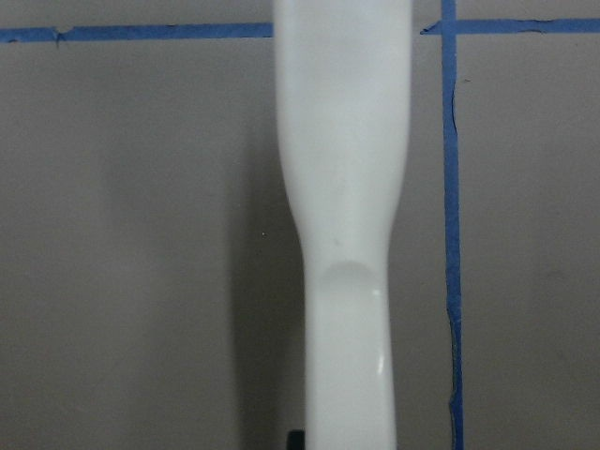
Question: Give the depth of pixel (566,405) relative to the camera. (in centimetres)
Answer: 29.8 cm

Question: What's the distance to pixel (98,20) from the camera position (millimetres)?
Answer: 298 mm

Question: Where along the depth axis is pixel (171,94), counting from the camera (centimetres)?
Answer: 29.7 cm

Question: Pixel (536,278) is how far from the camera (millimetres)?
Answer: 299 mm

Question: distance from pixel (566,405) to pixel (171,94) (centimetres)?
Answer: 34.7 cm

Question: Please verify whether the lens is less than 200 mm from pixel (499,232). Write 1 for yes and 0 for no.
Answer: 0

